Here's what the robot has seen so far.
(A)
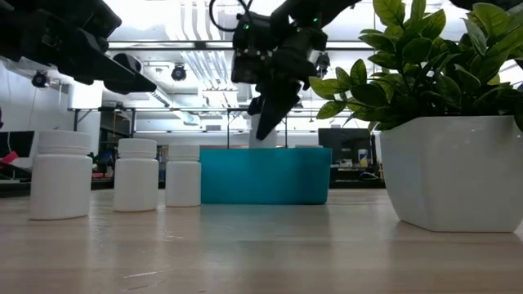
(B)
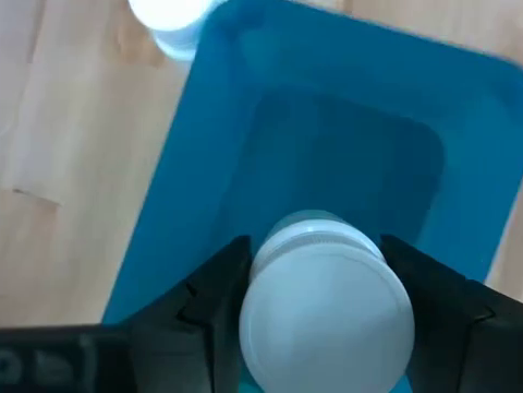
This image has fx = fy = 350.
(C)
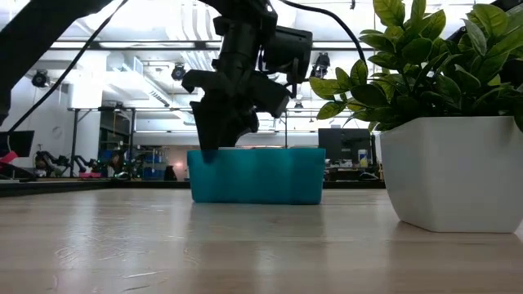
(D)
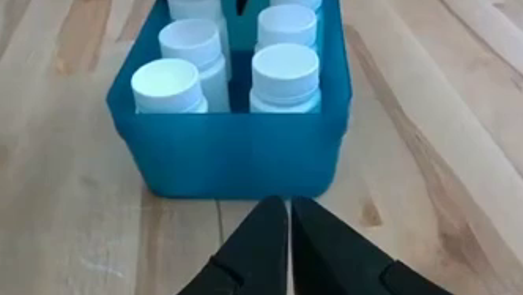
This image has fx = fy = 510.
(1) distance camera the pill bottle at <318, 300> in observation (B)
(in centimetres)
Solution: Close to 7.2 cm.
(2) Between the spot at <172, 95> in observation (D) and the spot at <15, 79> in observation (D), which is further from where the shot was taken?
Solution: The spot at <15, 79> in observation (D) is the farther one.
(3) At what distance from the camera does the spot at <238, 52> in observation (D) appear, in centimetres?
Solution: 41.9 cm.
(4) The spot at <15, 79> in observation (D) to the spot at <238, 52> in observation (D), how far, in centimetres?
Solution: Best guess: 18.3 cm.
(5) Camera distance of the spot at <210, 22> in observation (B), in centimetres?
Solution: Estimated at 13.9 cm.
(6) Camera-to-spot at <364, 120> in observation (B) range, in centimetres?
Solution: Around 19.0 cm.
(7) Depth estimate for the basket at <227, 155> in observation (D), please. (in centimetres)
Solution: Close to 26.6 cm.
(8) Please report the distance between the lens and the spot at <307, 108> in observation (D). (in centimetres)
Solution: Somewhere near 26.6 cm.
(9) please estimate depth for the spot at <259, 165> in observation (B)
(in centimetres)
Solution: About 20.1 cm.
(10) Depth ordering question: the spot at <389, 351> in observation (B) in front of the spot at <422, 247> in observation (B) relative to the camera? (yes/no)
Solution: Yes.
